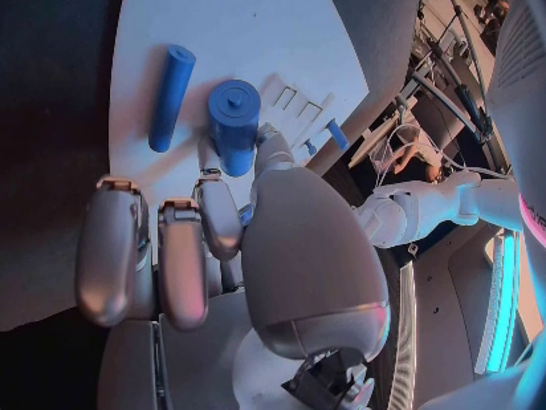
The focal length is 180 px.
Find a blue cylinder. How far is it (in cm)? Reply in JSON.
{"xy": [178, 67], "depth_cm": 6.9}
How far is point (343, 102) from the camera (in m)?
0.256
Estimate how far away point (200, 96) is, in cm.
10.7
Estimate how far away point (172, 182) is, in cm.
15.6
